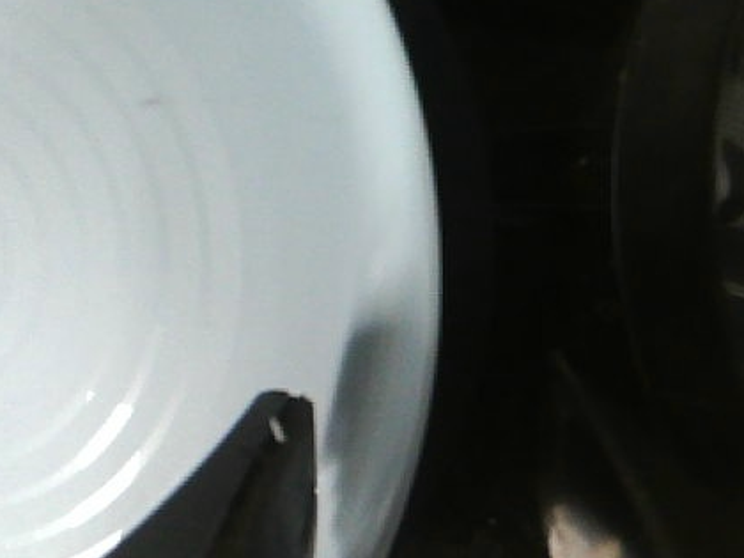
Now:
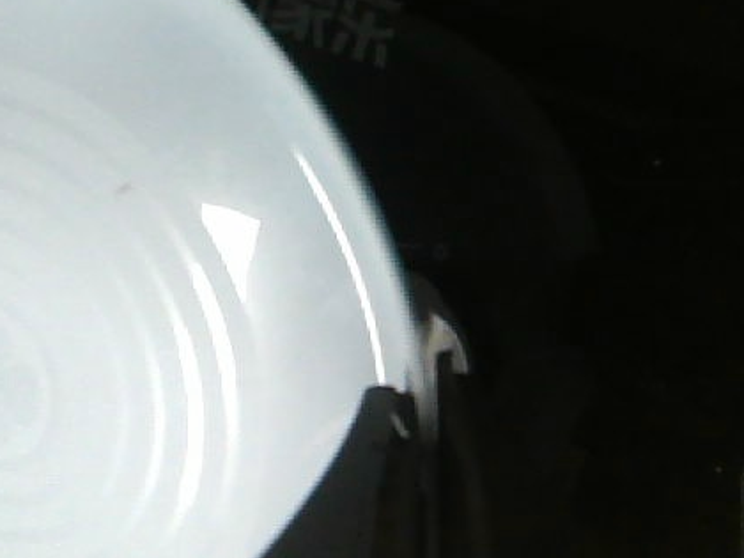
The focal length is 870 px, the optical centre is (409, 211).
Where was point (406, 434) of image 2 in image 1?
on the gripper
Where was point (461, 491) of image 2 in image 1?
on the gripper
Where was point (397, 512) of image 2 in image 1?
on the gripper
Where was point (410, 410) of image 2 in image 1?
on the gripper
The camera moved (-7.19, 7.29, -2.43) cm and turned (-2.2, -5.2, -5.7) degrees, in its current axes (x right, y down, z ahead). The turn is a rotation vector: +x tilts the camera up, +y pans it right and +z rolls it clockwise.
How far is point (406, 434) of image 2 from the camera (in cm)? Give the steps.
Same point in image 1: it moves with the camera, so can't triangulate
Estimated depth ≈ 9.7 cm
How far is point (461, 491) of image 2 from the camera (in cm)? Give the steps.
Same point in image 1: it moves with the camera, so can't triangulate
Estimated depth ≈ 8.6 cm
